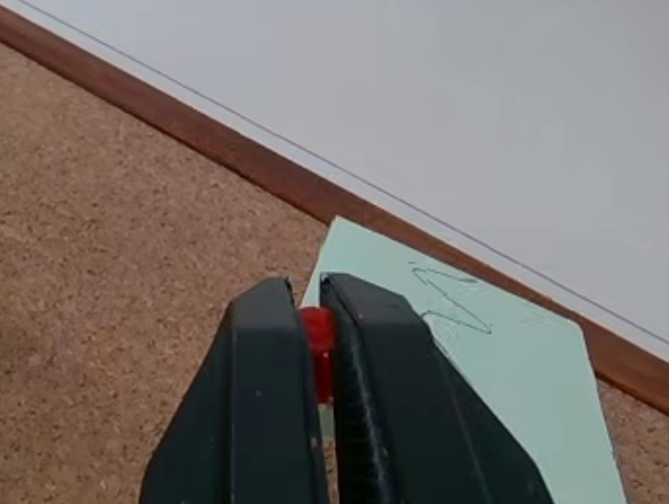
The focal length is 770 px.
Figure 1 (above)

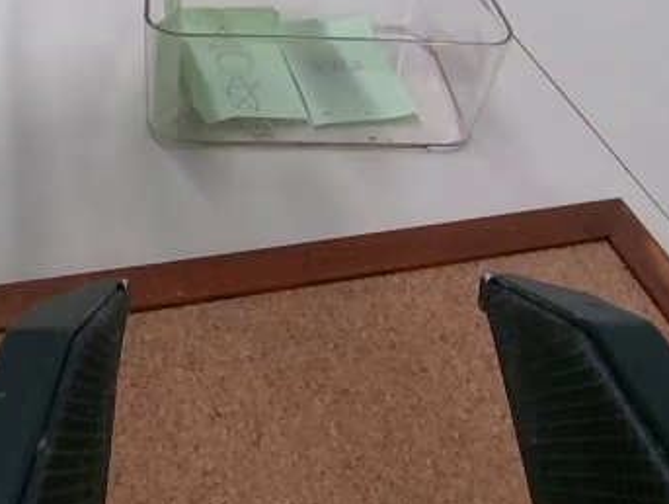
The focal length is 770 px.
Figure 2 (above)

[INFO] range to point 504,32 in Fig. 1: 41 cm
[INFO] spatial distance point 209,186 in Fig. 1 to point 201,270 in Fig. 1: 4 cm
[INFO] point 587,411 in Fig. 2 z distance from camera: 8 cm
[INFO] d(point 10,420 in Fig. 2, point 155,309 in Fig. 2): 19 cm
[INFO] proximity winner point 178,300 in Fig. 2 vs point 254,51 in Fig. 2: point 178,300 in Fig. 2
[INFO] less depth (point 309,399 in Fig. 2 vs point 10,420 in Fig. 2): point 10,420 in Fig. 2
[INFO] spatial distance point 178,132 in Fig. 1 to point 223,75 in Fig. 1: 7 cm
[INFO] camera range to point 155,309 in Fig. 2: 25 cm
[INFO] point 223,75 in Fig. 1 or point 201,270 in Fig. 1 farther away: point 223,75 in Fig. 1
